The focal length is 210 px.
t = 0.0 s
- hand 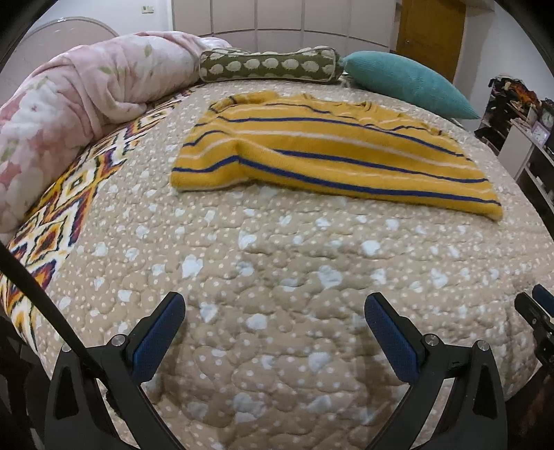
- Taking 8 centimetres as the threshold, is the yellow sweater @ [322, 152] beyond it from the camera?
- yes
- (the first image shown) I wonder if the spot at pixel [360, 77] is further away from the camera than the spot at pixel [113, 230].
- yes
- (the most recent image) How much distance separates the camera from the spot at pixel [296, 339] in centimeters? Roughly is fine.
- around 12 centimetres
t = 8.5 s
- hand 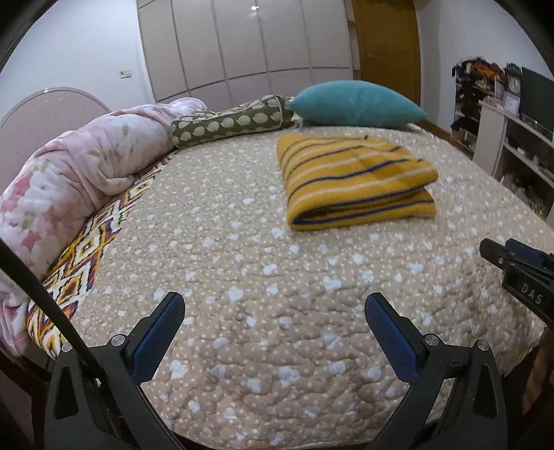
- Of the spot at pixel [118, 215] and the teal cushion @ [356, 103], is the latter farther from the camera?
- yes
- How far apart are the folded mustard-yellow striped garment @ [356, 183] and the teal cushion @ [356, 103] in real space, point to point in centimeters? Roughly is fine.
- around 42 centimetres
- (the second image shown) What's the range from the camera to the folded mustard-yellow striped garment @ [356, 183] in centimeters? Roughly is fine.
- around 26 centimetres
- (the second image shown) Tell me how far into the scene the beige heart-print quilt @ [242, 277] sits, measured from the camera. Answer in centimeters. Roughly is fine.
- around 24 centimetres
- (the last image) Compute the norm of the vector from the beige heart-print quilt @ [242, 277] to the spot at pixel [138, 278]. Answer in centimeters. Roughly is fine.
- around 16 centimetres
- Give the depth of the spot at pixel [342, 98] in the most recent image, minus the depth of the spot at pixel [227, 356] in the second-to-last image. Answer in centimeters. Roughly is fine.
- 40 centimetres
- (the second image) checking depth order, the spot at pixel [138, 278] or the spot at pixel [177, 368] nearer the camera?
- the spot at pixel [177, 368]
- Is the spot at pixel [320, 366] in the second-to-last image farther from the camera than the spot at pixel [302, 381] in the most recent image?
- no
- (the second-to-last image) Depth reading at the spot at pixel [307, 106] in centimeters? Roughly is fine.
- around 27 centimetres
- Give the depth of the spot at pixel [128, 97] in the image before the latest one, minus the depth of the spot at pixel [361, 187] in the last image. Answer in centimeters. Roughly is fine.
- 10 centimetres
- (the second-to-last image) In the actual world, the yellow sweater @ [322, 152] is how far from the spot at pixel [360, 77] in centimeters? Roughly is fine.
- around 44 centimetres
